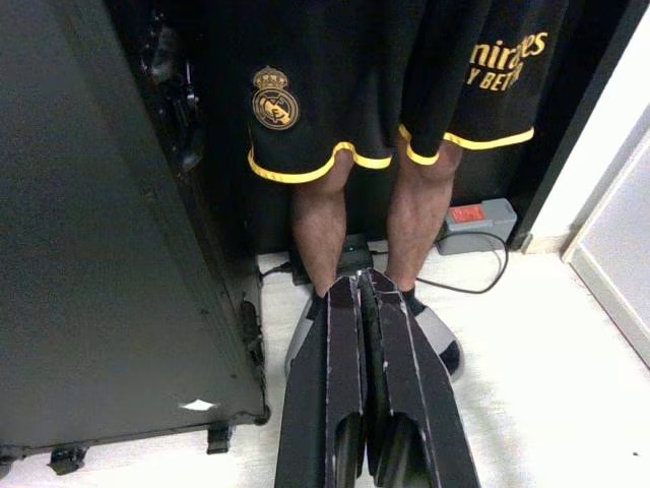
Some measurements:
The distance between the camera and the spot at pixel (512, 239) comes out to 1.022 m.
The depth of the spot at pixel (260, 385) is 0.668 m.
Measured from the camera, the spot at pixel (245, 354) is 0.546 m away.
